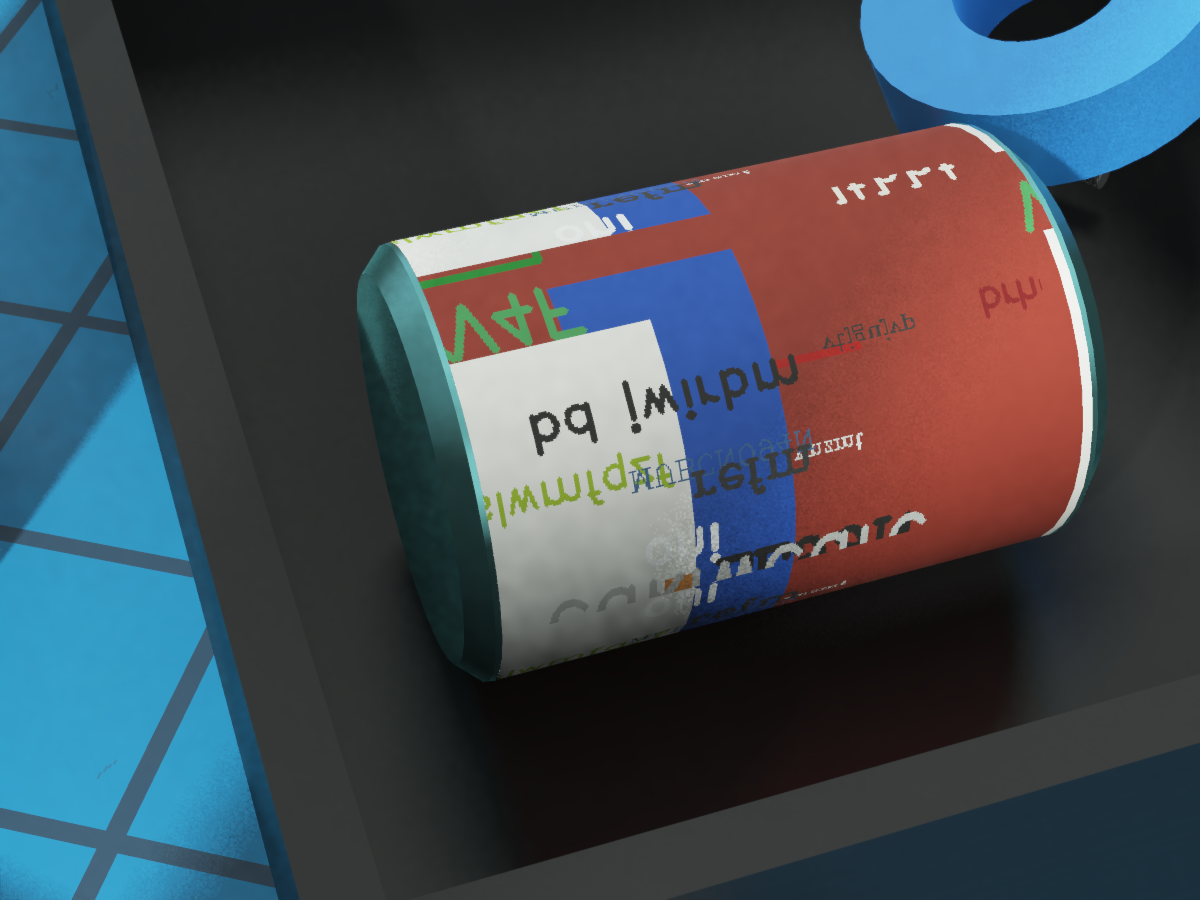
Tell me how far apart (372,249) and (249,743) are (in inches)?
6.74

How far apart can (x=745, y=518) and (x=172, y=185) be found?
0.621 feet

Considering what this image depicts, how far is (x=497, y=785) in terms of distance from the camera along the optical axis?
34.0cm

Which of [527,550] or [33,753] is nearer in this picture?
[527,550]

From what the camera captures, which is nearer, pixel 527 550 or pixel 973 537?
pixel 527 550

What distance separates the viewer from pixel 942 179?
33.4 centimetres

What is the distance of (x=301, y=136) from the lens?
0.464 metres

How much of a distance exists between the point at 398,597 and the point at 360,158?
0.129 metres

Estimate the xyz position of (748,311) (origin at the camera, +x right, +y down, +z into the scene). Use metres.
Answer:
(0.023, -0.021, 0.316)

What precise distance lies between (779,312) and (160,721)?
5.04 inches

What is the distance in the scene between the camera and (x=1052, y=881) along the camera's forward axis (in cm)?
27.0

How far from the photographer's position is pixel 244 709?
0.274 metres

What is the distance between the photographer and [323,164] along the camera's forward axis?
1.499ft

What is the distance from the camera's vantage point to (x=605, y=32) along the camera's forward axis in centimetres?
49.3

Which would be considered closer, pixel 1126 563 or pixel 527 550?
pixel 527 550

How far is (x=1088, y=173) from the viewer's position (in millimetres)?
363

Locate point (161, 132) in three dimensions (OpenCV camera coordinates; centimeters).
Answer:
(-9.9, -7.2, 46.5)
